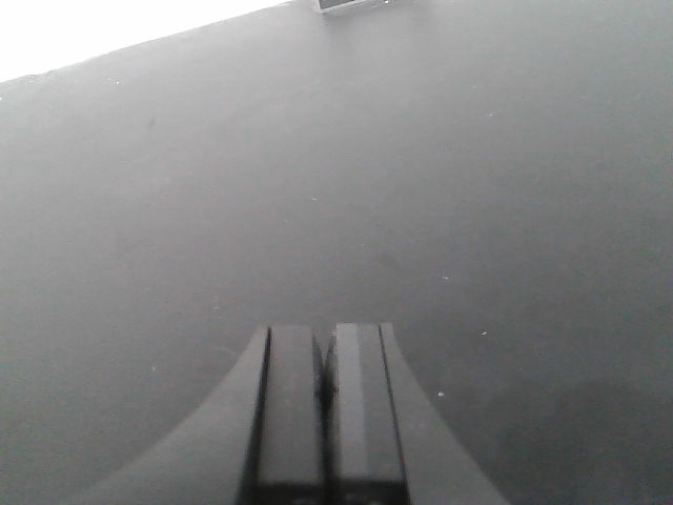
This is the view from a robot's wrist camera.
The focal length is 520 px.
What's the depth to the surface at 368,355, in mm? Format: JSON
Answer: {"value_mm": 101}
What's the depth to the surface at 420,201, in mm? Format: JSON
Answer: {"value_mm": 346}
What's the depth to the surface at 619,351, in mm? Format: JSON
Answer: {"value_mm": 233}
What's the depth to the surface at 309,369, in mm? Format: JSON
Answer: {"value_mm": 97}
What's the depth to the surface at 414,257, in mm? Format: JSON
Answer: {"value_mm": 307}
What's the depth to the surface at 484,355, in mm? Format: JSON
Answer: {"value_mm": 248}
